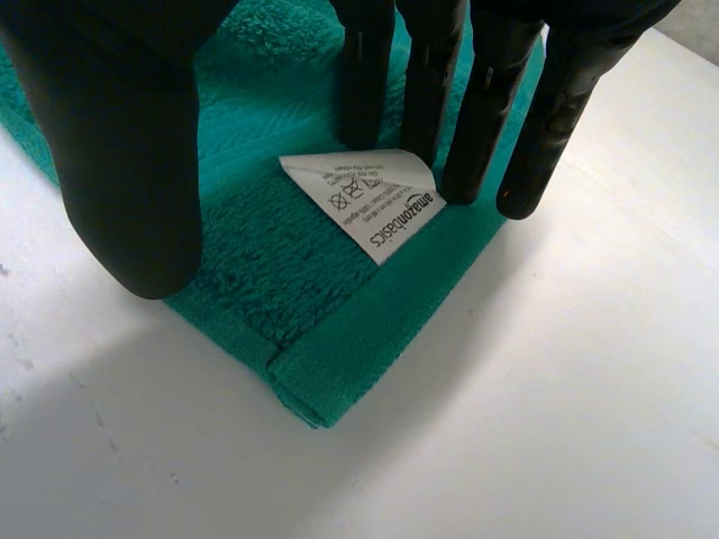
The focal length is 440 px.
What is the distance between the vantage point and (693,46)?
57.7 cm

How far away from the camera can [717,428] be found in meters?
0.209

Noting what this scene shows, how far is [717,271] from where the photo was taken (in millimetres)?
275
